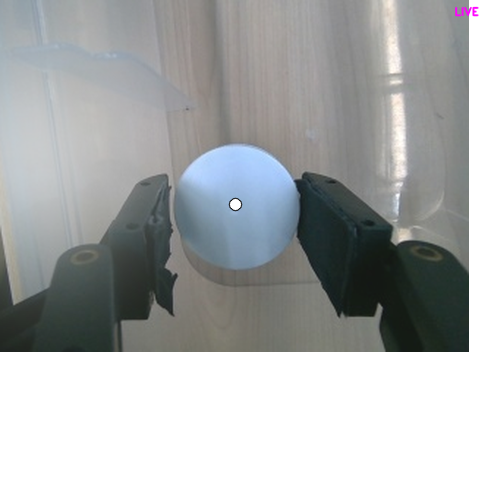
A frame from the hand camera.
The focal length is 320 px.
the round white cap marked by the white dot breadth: 34 mm
